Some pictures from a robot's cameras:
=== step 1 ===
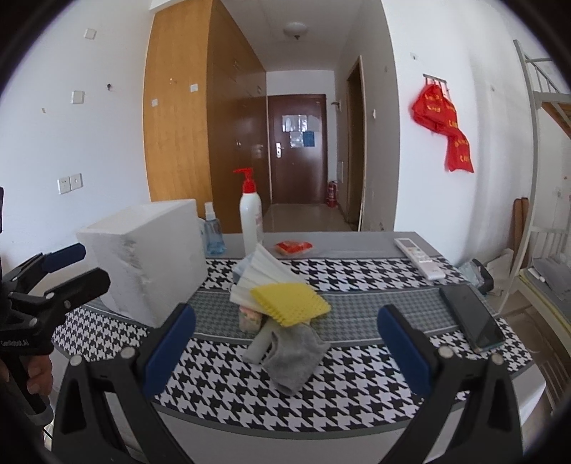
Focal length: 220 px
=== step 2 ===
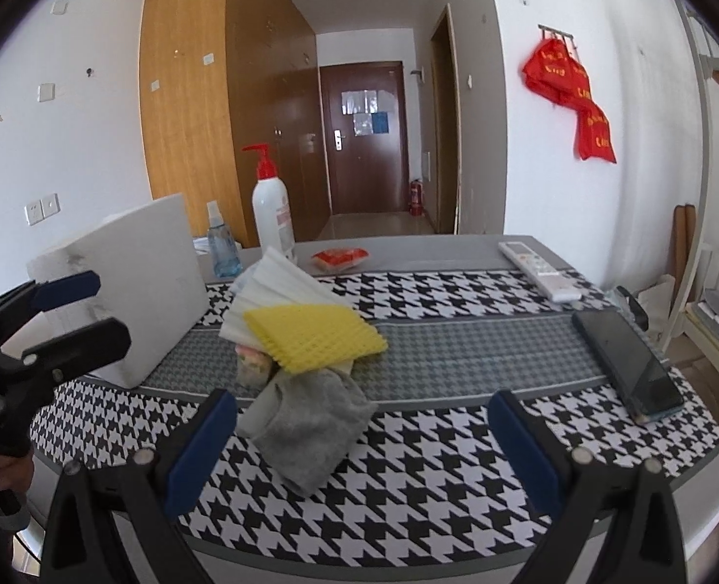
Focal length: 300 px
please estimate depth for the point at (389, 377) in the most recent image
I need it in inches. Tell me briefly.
The point at (389, 377) in the most recent image sits about 9.6 inches away.
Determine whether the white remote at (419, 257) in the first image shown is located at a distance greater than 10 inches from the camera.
Yes
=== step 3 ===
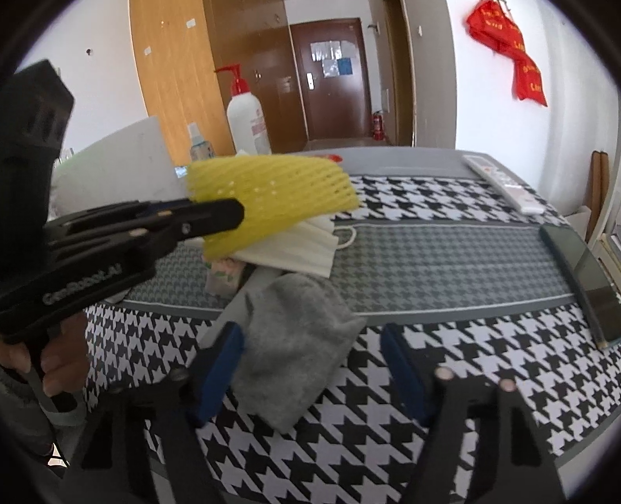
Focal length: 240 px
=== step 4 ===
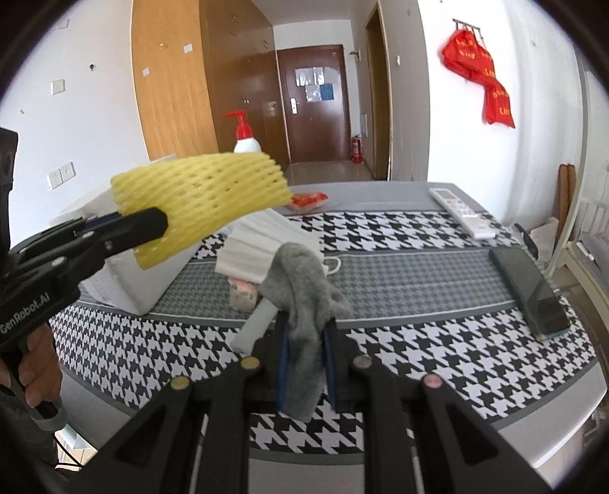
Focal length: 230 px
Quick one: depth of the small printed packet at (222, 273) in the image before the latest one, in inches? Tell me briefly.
Its depth is about 6.7 inches.
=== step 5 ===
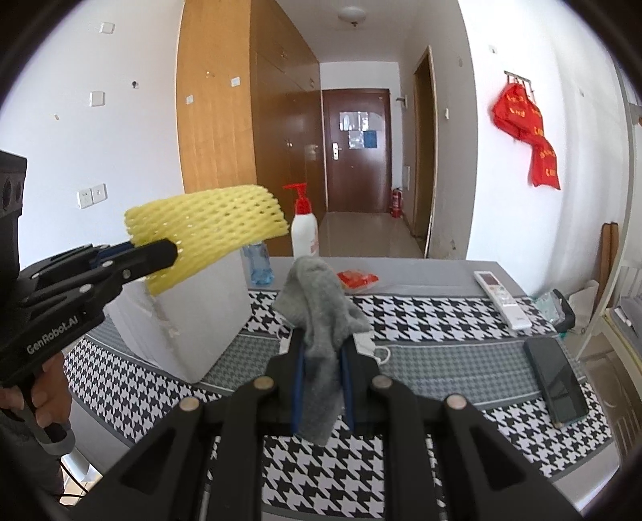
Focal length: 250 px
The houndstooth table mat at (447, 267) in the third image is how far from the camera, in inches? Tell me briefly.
Looks like 6.8 inches.
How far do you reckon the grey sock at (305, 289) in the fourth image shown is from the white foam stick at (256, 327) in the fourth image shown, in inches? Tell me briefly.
They're about 5.1 inches apart.
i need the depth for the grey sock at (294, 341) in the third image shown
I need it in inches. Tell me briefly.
That's 4.5 inches.
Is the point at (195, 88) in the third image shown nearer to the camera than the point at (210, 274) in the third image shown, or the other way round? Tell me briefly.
That's the point at (210, 274) in the third image shown.
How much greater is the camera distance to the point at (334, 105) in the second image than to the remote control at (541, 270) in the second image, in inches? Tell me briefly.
113.9 inches, approximately.
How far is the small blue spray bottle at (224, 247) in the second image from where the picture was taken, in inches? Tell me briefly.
17.6 inches or so.
